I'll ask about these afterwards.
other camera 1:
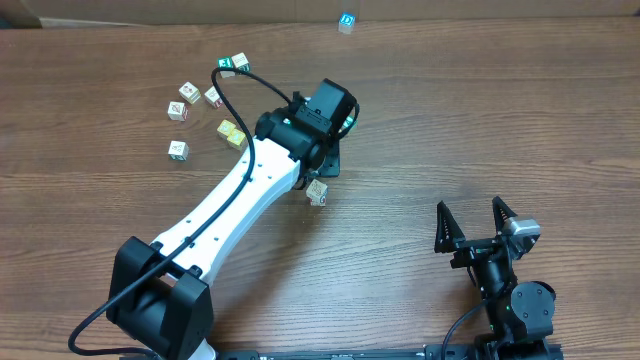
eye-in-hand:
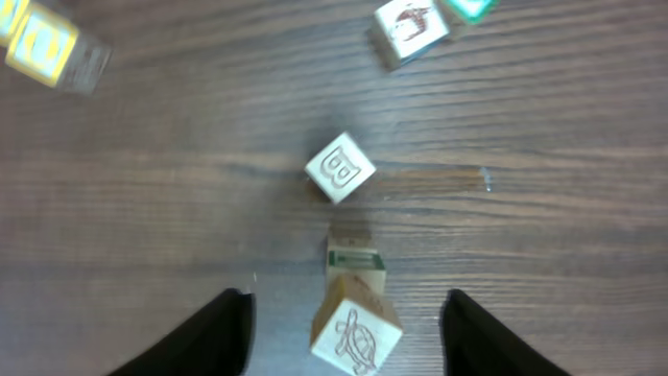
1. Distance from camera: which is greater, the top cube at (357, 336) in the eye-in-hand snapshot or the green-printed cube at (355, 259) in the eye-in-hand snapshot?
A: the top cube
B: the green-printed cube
B
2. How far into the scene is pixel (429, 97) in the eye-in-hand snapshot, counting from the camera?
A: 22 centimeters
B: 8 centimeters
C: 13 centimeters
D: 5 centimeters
A
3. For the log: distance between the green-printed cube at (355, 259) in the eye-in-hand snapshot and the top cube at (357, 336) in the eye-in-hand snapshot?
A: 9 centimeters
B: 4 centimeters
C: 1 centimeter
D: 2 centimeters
B
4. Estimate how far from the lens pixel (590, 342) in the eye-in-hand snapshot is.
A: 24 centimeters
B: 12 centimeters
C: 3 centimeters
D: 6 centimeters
A
